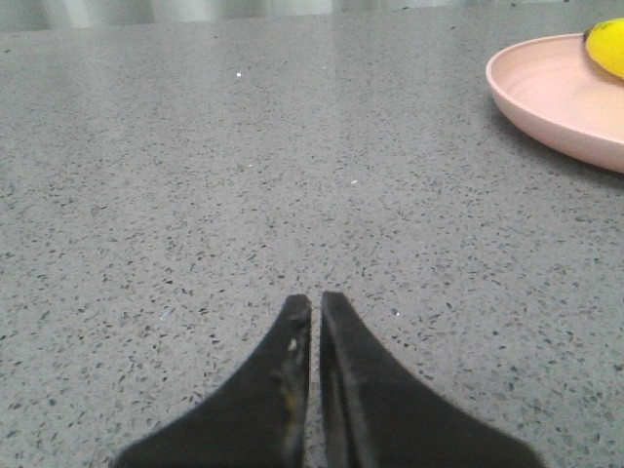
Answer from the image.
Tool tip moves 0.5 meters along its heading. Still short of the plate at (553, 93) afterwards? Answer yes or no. No.
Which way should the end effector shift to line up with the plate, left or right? right
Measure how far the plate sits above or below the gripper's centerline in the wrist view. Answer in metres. up by 0.033
